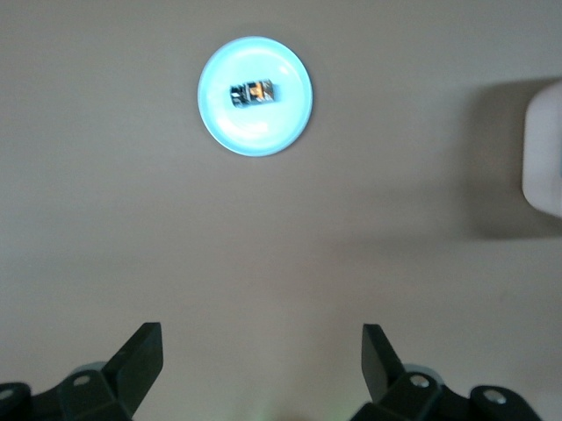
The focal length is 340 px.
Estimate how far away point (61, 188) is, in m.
0.62
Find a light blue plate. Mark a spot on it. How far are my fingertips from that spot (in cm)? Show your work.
Where the fingertips would meet: at (262, 342), depth ≈ 16.4 cm
Light blue plate: at (262, 129), depth ≈ 57.0 cm
Ahead = object depth − fingertip depth = 57.0 − 16.4 = 40.6 cm
Right of the fingertips ≈ -2.6 cm
Down from the fingertips ≈ -20.5 cm
Total distance = √(ahead² + right² + down²) = √(40.6² + (-2.6)² + (-20.5)²) = 45.6 cm
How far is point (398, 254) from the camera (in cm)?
59.4
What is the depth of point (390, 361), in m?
0.12
